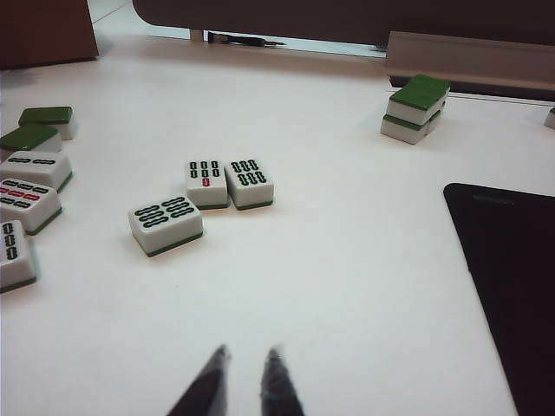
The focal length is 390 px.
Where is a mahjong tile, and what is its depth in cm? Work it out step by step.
Location: (165, 224)
Opposite edges: (133, 236), (198, 210)
Size in the image = √((198 − 133)² + (236 − 210)²) = 70 px
True size ≈ 4.8 cm
Distance from the camera = focal length × true size / size in the image = 390 × 4.8 / 70 = 26.7 cm
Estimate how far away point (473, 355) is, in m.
0.233
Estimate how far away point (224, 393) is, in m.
0.203
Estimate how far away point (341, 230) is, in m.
0.316
